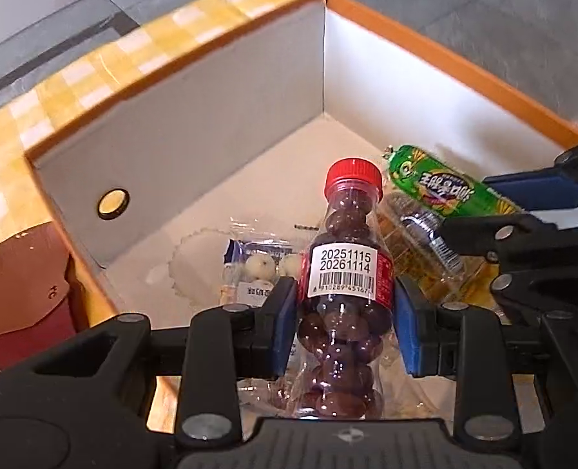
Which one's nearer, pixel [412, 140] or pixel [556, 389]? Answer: pixel [556, 389]
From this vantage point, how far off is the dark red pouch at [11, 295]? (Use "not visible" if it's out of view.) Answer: 10.7 inches
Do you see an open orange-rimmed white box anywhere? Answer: yes
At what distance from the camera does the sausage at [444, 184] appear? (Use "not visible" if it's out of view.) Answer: 7.5 inches
